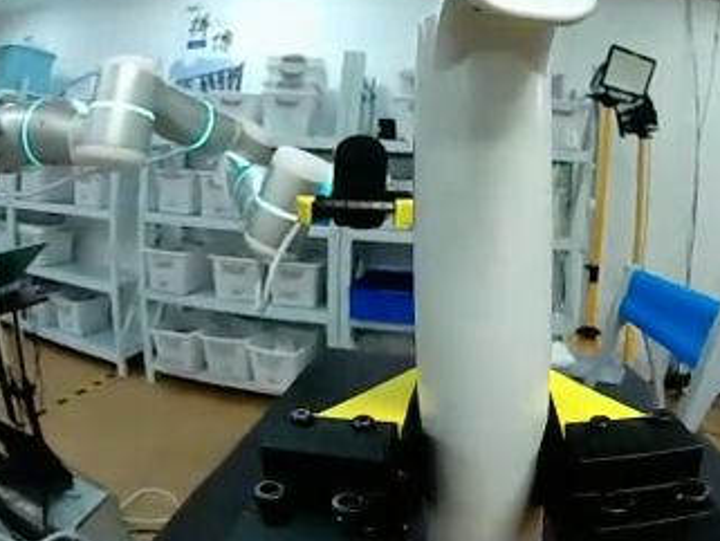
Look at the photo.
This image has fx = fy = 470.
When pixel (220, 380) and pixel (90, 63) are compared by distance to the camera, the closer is pixel (220, 380).
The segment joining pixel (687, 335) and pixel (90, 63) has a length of 3.97 m.
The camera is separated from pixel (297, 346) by 2.42 m.
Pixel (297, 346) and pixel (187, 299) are 0.65 m apart.
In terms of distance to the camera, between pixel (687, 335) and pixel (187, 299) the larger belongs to pixel (187, 299).
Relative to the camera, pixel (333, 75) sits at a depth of 2.66 m.
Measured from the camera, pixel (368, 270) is 2.77 m away.
